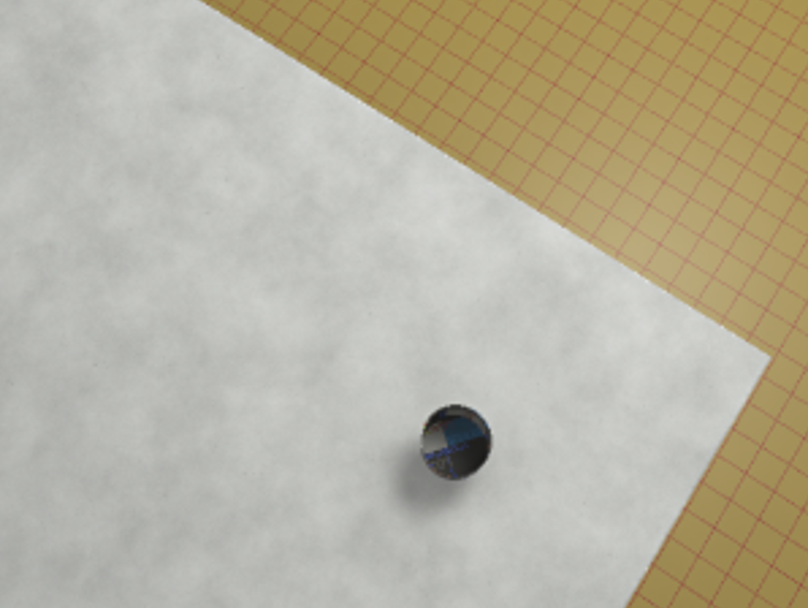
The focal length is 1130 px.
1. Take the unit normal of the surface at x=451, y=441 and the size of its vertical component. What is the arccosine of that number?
0 deg.
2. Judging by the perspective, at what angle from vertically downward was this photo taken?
14 deg.
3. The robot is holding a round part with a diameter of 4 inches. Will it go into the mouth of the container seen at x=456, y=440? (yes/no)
No.
